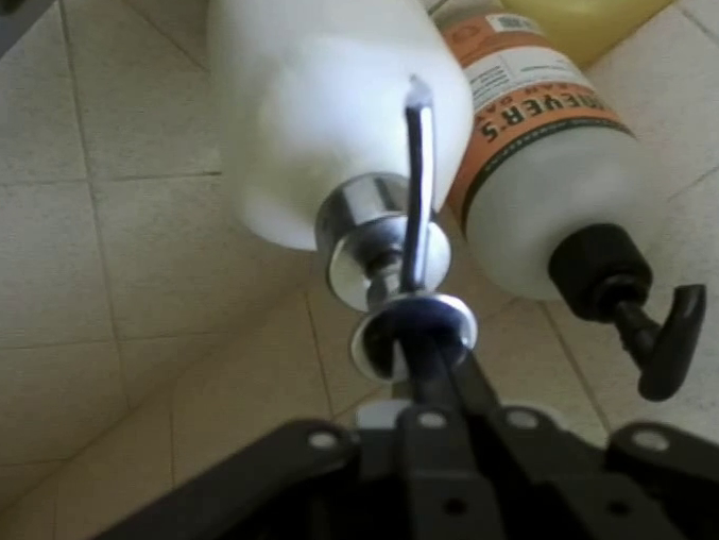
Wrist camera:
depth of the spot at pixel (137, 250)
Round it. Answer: 0.38 metres.
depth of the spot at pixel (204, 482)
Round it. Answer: 0.11 metres.
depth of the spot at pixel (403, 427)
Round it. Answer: 0.13 metres.
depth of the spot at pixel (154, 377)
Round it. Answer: 0.44 metres.
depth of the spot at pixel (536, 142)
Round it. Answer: 0.26 metres.
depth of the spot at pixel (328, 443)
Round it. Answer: 0.12 metres.
